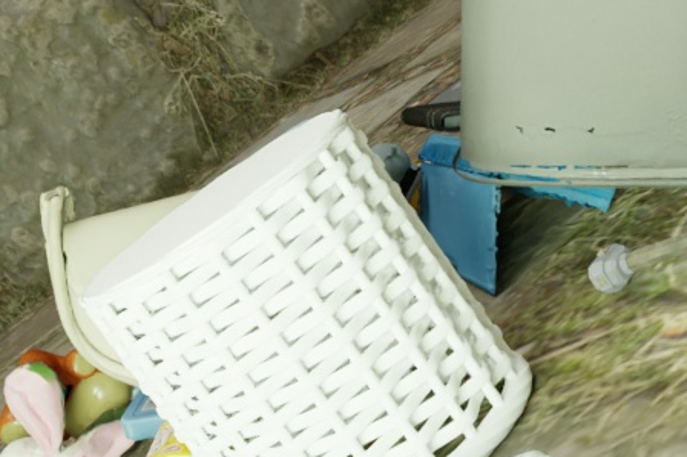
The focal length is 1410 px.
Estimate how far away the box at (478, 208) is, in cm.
108.1
